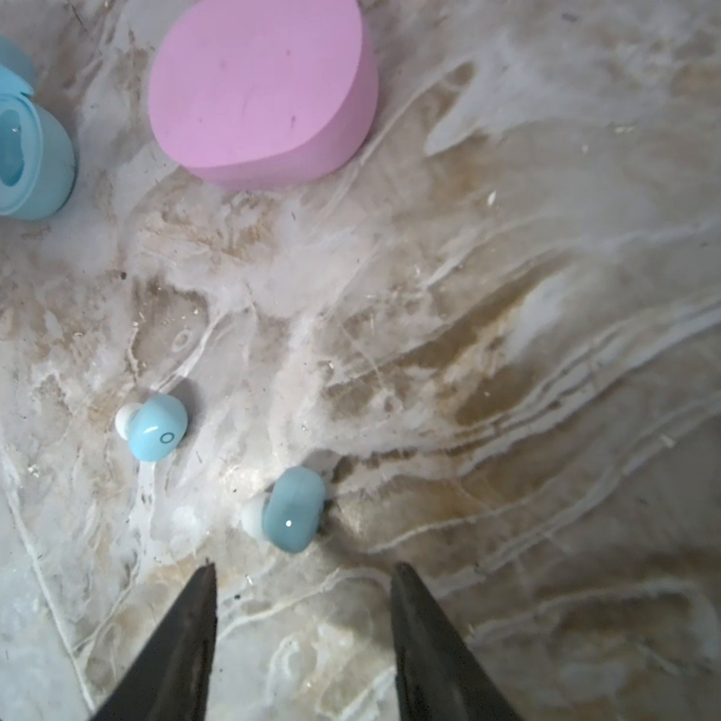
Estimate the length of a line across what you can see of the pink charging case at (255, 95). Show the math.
Real span ≈ 6.0 cm
Edges: (148, 95), (378, 95)
Span in pixels = 378 - 148 = 230 px
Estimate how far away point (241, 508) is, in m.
0.127
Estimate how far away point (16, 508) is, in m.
0.172
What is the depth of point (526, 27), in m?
0.094
